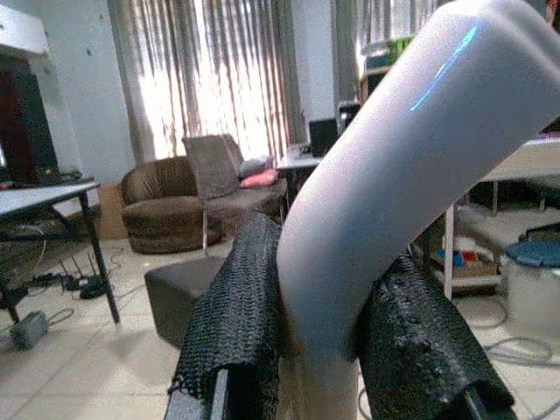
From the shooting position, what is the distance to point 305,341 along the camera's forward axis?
7.1cm

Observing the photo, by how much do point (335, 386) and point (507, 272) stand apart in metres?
1.400

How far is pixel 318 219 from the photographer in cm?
6.7

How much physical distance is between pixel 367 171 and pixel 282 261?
25 mm

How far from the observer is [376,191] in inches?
2.46

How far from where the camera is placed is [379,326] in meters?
0.066

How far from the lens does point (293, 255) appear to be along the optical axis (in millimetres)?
71

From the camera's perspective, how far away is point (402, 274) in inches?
2.76

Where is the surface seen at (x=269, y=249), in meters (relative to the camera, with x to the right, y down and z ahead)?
(-0.003, 0.009, 0.077)

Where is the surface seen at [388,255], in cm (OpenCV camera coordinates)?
(2.0, 0.9, 6.5)

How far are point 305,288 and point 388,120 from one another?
0.035 meters

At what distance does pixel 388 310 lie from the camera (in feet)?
0.212

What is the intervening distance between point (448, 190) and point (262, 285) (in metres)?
0.039

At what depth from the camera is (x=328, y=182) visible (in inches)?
2.63

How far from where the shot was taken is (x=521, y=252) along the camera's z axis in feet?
3.884

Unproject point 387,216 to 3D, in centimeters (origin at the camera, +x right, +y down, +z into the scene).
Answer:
(1.9, 0.2, 6.3)

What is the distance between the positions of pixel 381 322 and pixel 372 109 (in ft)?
0.129
